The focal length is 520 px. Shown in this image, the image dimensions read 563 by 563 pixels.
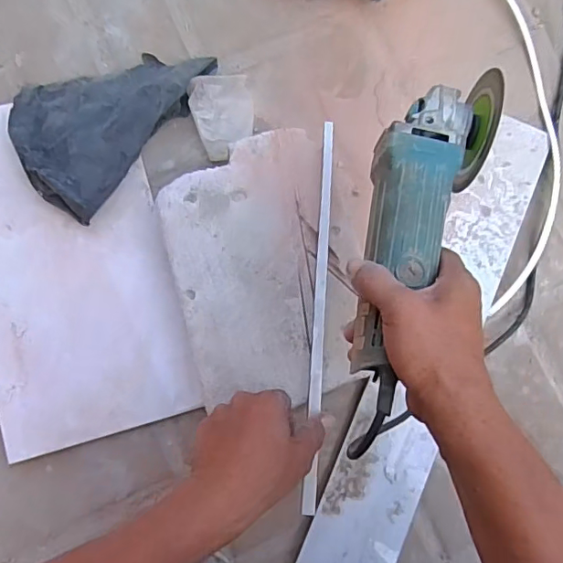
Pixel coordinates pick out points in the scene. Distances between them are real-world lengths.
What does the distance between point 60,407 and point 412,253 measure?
1.352ft

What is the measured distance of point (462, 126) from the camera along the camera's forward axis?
43.2 cm

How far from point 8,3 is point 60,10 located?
0.063m

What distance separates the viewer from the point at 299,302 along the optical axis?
1.758ft

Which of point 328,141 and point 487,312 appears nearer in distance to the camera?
point 328,141

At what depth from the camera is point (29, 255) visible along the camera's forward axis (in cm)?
58.4

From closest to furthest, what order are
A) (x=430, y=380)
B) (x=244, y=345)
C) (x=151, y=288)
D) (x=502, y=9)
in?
(x=430, y=380) < (x=244, y=345) < (x=151, y=288) < (x=502, y=9)

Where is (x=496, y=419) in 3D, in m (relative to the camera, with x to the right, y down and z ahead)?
(0.133, 0.085, 0.321)

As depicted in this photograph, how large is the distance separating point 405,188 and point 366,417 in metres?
0.289

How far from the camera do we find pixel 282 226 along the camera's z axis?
54.6 centimetres

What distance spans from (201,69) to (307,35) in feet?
0.497

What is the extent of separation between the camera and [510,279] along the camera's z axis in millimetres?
618

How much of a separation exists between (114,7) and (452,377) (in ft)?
1.967

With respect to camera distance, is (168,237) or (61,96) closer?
(168,237)

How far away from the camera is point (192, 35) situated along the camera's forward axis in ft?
2.136

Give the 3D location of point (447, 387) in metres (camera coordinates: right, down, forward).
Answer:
(0.105, 0.068, 0.331)

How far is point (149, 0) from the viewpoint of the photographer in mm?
651

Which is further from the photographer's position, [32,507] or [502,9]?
[502,9]

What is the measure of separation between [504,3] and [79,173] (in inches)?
22.39

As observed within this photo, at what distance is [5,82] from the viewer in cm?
62.5

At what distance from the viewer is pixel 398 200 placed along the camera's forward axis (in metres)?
0.402

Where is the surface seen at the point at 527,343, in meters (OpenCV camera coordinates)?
(0.294, 0.074, 0.621)

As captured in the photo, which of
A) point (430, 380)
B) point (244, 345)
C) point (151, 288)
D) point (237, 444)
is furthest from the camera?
point (151, 288)
